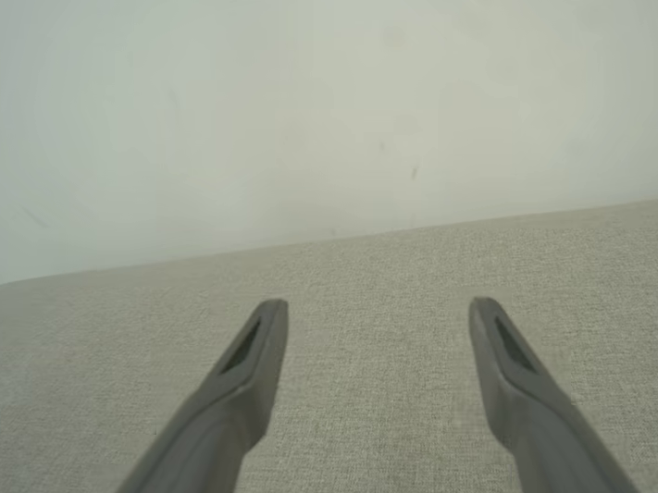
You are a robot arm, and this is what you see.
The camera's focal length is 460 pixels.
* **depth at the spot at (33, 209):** 709 mm
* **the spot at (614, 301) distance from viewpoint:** 242 mm
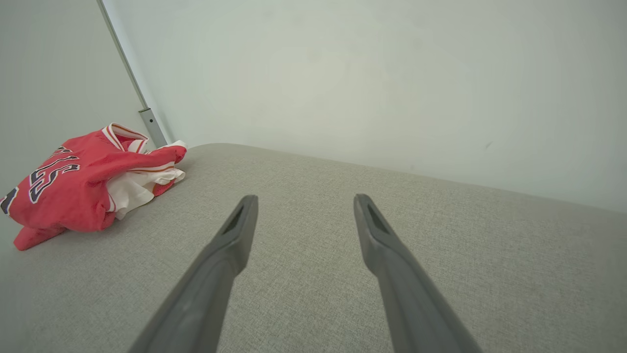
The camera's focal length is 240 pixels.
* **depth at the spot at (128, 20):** 755 mm
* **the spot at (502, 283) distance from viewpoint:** 187 mm
